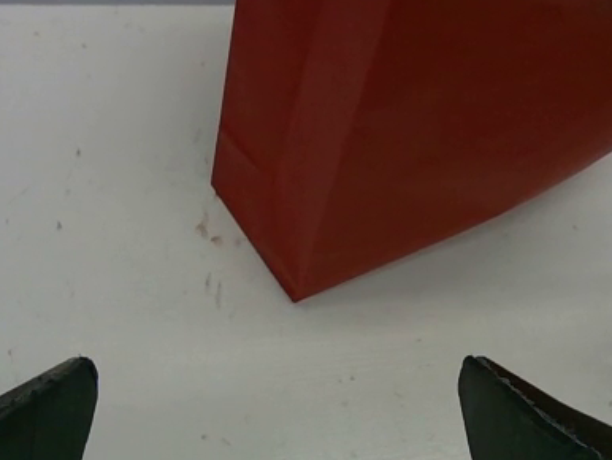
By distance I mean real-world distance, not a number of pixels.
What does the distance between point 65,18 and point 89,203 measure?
0.624ft

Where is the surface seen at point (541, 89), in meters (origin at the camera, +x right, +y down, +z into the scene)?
(0.107, -0.063, 0.281)

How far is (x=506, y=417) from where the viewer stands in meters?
0.12

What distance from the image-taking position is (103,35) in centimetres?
51.3

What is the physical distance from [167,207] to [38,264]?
90 millimetres

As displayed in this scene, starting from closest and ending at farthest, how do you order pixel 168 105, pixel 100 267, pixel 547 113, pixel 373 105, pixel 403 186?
pixel 373 105, pixel 547 113, pixel 403 186, pixel 100 267, pixel 168 105

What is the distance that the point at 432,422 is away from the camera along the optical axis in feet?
1.19

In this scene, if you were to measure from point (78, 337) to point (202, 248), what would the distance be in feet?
0.31

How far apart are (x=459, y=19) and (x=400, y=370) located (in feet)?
0.72

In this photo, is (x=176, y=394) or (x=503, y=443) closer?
(x=503, y=443)

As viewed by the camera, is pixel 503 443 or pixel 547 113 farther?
pixel 547 113

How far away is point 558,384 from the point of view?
387 mm

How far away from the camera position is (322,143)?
11.82 inches

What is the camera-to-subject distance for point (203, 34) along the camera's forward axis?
528 mm

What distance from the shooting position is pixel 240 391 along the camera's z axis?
1.183 feet

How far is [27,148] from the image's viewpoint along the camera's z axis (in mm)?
441

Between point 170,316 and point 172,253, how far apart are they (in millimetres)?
46

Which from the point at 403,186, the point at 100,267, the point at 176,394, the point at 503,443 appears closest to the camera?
the point at 503,443

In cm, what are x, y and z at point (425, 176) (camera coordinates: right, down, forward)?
(6.3, -2.7, 32.4)

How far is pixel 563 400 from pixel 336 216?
0.638ft

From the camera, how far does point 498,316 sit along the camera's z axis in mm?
410

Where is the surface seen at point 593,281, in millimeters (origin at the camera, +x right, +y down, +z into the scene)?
(207, 37, 436)

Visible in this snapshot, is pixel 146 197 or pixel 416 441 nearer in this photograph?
pixel 416 441
